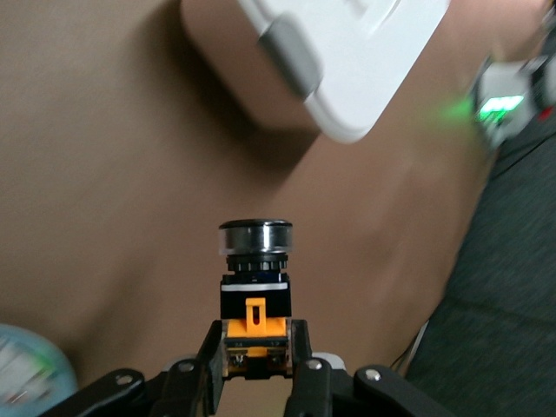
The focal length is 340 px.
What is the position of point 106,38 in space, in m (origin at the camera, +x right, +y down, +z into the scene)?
(-0.172, -0.171, 0.329)

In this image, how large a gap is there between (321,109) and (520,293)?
0.73 meters

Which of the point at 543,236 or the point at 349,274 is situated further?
the point at 543,236

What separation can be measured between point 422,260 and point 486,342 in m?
0.22

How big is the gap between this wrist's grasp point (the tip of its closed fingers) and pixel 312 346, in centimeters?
41.9

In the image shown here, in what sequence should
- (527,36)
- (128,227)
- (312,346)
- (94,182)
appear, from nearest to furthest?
1. (94,182)
2. (128,227)
3. (312,346)
4. (527,36)

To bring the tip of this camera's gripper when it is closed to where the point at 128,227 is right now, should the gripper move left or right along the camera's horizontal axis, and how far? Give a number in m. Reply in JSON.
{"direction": "left", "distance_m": 0.151}

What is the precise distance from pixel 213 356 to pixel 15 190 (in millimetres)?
274

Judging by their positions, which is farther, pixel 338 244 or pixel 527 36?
pixel 527 36

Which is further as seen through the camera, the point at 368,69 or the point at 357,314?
the point at 357,314

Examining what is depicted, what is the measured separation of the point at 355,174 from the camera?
1.925ft

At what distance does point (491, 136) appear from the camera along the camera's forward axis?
95.0 cm

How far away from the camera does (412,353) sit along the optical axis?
2.495 feet

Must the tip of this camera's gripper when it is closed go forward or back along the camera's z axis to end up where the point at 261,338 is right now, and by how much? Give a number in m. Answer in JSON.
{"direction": "back", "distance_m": 0.029}

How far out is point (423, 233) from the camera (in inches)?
29.58

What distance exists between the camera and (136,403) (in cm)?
10.5

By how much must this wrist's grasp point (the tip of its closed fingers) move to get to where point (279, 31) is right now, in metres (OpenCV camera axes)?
(0.009, -0.210, 0.109)

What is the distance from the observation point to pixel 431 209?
76.7 cm

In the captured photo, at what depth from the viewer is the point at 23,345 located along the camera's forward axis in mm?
285

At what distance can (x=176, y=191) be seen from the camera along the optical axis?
38.6 cm

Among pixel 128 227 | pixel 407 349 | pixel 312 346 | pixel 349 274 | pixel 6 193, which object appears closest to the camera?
pixel 6 193

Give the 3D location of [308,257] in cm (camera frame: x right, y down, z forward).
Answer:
(4.4, 7.1, 52.8)

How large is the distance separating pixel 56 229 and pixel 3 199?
47mm

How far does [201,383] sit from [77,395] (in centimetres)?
3.7

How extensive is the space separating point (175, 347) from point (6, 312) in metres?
0.17

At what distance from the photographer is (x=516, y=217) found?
873 mm

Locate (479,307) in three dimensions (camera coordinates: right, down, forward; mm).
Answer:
(466, 223, 784)
